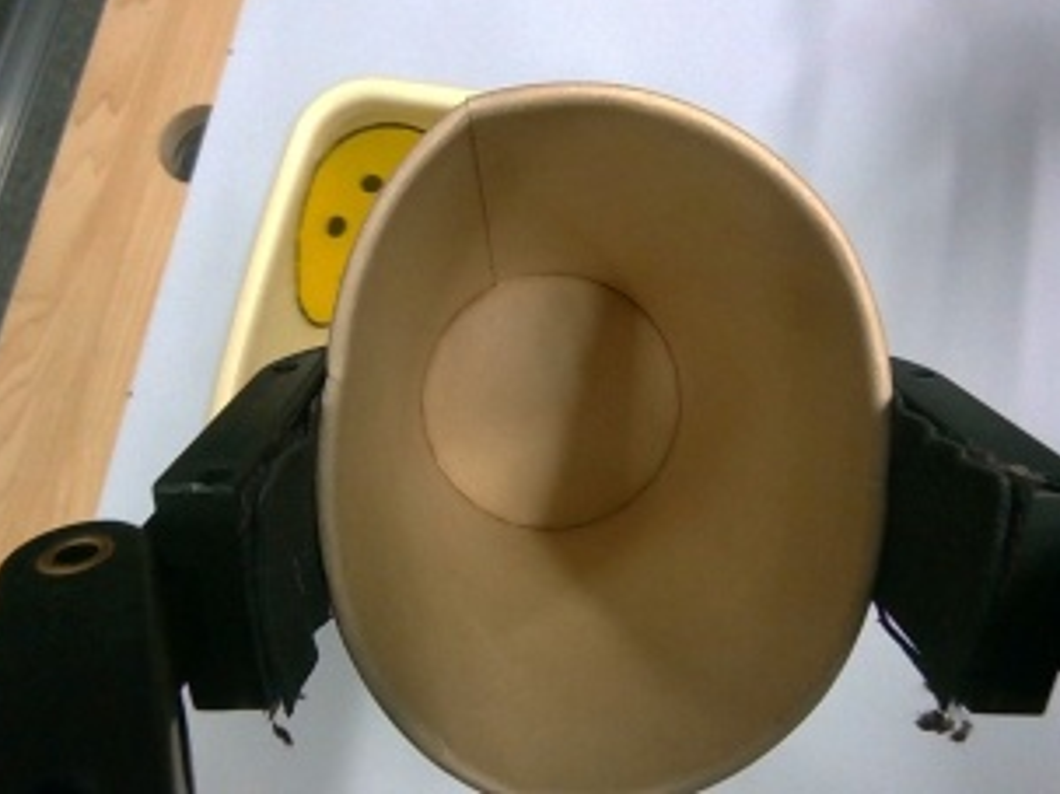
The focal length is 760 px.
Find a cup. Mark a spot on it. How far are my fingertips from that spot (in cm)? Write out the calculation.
Where the fingertips would meet: at (586, 425), depth ~ 11.4 cm
Cup: at (603, 428), depth ~ 15.7 cm
Forward = object depth - fingertip depth = 15.7 - 11.4 = 4.3 cm
Right of the fingertips ~ 0.7 cm
Down from the fingertips ~ 0.4 cm
Distance = sqrt(forward**2 + right**2 + down**2) = sqrt(4.3**2 + 0.7**2 + 0.4**2) = 4.4 cm
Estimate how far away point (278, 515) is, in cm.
7.0
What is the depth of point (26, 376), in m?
0.426
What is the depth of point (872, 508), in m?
0.082
